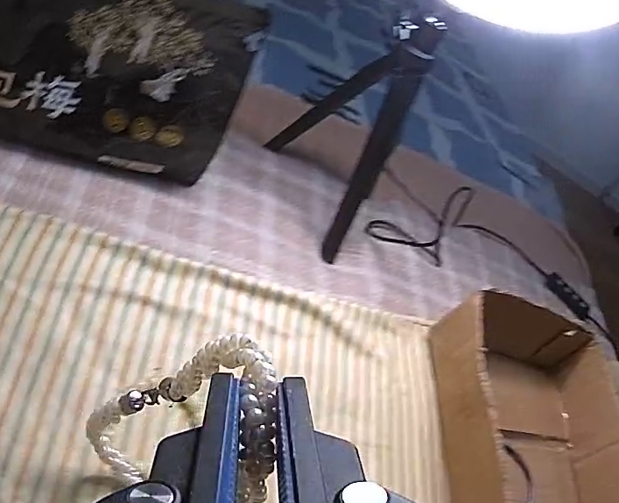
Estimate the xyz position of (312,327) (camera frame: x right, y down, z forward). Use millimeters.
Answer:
(2, 51, 364)

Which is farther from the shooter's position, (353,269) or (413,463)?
(353,269)

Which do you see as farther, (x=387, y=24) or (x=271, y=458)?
(x=387, y=24)

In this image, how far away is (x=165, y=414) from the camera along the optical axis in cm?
27.5

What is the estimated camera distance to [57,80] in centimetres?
31.2

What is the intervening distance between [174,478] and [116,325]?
0.738 feet

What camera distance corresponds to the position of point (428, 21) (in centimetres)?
35.6

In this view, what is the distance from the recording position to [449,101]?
0.871m

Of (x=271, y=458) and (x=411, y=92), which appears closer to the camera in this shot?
(x=271, y=458)

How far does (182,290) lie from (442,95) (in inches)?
26.63

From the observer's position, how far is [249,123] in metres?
0.492

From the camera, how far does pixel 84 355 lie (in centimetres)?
27.1

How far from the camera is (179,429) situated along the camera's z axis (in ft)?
0.913

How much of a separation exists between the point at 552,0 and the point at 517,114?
167.2cm

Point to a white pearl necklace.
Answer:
[189,376]

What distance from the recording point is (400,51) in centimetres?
36.6

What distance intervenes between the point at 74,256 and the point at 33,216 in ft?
0.128

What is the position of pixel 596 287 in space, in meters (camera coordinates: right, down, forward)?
(0.894, 0.109, 1.507)
